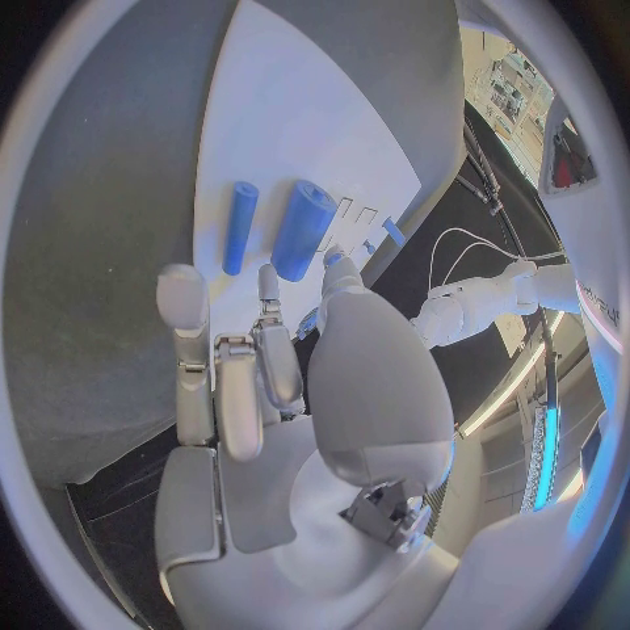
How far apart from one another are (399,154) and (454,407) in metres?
1.26

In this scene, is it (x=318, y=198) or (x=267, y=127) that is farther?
(x=318, y=198)

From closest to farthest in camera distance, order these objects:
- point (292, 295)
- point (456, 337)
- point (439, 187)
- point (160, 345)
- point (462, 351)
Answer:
point (160, 345) → point (292, 295) → point (456, 337) → point (439, 187) → point (462, 351)

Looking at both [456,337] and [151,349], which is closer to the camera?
[151,349]

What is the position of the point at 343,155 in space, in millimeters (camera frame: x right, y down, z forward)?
(27, -100, 117)

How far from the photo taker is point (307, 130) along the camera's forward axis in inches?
3.34

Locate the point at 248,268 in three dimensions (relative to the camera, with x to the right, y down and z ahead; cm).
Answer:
(-5.1, -3.1, 14.3)

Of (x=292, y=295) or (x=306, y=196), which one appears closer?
(x=306, y=196)

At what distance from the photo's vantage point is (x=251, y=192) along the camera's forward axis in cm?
8.3

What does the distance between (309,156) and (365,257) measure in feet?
0.94

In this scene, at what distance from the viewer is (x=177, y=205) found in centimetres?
7.1

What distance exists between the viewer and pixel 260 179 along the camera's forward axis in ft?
0.30

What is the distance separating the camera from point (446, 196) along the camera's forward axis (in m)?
0.53

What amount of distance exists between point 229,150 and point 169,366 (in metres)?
0.19

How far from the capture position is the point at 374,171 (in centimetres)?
15.6

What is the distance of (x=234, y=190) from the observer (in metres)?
0.08

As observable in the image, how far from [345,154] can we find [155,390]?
0.947 ft

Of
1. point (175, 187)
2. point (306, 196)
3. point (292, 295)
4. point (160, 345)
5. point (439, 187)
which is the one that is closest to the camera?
point (175, 187)

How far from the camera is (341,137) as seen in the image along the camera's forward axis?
0.10 meters

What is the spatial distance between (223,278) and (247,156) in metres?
0.08

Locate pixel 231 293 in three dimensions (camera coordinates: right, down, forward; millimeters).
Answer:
(-69, -15, 150)

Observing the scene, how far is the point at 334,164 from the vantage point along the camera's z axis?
0.12 meters

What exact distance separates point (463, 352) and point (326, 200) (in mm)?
1214
